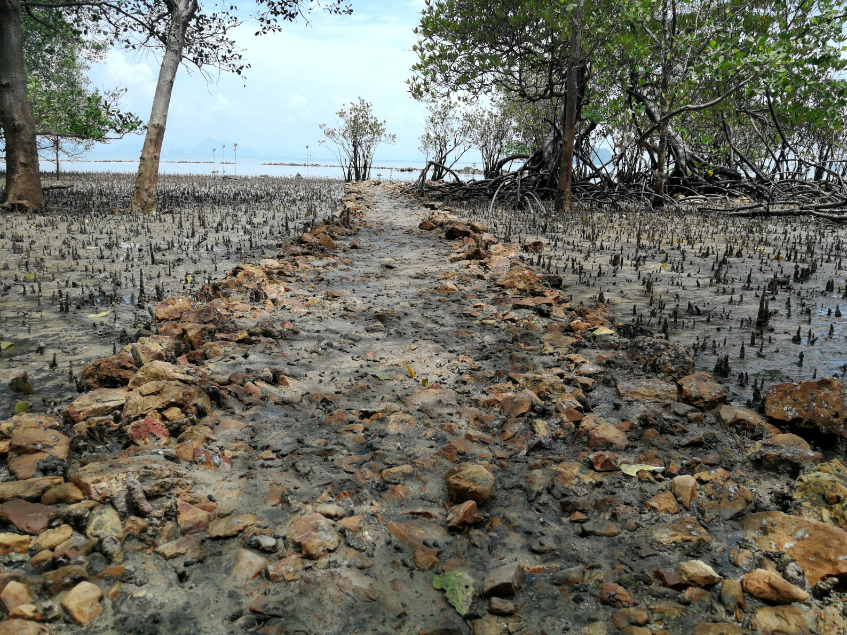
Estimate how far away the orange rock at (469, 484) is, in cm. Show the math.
Endpoints: (444, 479), (494, 479)
Physical span ~ 14.4 cm
Span in the image = 494 - 444 = 50 px
Focal length ~ 660 px
Distance from the camera = focal length * physical span / span in the image = 660 * 14.4 / 50 = 190.1 cm
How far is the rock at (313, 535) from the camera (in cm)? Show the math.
Endpoints: (299, 516), (323, 556)
Physical span ~ 12.0 cm
Span in the image = sqrt((323 - 299)**2 + (556 - 516)**2) = 47 px
Distance from the camera = focal length * physical span / span in the image = 660 * 12.0 / 47 = 168.5 cm
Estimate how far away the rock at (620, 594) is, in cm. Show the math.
Endpoints: (600, 601), (635, 600)
Physical span ~ 7.0 cm
Span in the image = sqrt((635 - 600)**2 + (601 - 600)**2) = 35 px
Distance from the camera = focal length * physical span / span in the image = 660 * 7.0 / 35 = 132.0 cm
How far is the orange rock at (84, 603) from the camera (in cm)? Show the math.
Endpoints: (69, 615), (101, 589)
Physical span ~ 8.5 cm
Span in the image = sqrt((101 - 69)**2 + (615 - 589)**2) = 41 px
Distance from the camera = focal length * physical span / span in the image = 660 * 8.5 / 41 = 136.8 cm
